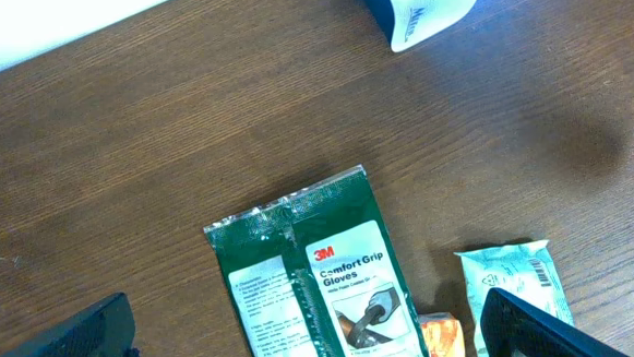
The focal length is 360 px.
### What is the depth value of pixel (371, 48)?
33.4 cm

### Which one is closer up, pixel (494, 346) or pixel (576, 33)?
pixel (494, 346)

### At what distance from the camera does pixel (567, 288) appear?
30.2 cm

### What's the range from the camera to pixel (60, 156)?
31.1 cm

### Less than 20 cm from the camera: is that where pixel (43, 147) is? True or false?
false

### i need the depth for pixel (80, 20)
31.7 cm

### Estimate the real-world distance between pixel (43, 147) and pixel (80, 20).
12.1 cm

